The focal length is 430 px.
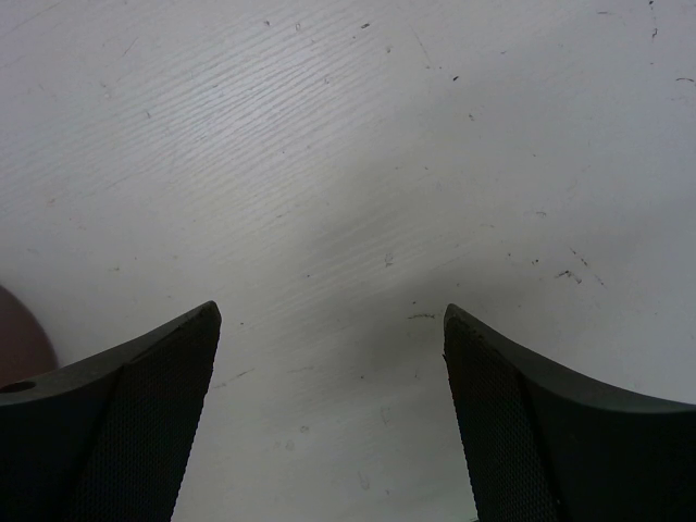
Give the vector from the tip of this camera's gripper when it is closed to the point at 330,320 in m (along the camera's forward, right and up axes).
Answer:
(0.102, -0.004, -0.014)

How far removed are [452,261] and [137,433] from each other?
0.614 ft

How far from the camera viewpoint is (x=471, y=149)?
0.230 meters

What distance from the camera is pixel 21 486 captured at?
0.063m

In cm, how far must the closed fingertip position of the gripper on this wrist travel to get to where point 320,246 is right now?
9.8

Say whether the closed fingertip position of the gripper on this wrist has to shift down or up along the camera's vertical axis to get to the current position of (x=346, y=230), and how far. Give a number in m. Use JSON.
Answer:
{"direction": "up", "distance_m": 0.038}

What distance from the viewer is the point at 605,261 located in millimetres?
239

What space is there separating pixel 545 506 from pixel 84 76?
10.98 inches

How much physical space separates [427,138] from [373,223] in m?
0.054

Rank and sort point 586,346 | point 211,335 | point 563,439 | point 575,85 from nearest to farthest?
point 563,439 < point 211,335 < point 575,85 < point 586,346

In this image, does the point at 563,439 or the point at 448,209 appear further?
the point at 448,209

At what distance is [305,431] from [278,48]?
22.3 centimetres

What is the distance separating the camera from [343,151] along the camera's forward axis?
0.763 feet

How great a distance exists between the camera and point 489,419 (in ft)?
0.324

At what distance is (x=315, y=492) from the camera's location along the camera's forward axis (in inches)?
10.78

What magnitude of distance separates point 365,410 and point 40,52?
0.895ft

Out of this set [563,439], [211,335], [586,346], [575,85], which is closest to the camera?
[563,439]

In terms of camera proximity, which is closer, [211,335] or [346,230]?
[211,335]

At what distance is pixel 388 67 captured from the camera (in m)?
0.224

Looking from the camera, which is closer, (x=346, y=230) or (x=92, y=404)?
(x=92, y=404)

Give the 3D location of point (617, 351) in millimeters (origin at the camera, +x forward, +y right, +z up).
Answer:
(249, 159, -50)

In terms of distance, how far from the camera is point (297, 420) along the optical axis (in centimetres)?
26.4

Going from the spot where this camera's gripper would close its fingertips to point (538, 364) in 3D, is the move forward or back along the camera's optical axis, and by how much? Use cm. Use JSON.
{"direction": "back", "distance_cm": 5.7}

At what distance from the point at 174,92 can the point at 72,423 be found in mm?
206

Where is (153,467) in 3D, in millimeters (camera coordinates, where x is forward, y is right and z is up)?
(100, -46, -47)

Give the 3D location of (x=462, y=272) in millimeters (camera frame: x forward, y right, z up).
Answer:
(243, 65, -3)

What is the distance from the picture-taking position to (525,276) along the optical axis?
0.794ft
